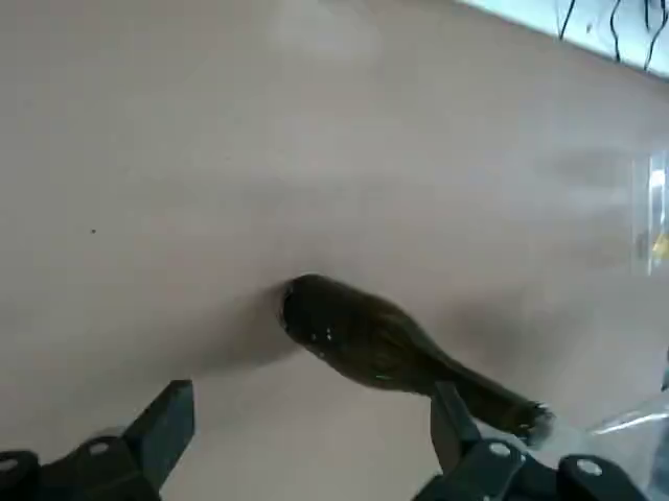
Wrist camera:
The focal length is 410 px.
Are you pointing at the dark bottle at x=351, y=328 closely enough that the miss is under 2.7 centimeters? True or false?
false
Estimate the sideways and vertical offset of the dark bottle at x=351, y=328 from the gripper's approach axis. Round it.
2 centimeters right, 4 centimeters down
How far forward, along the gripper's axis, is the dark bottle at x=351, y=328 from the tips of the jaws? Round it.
about 22 centimeters
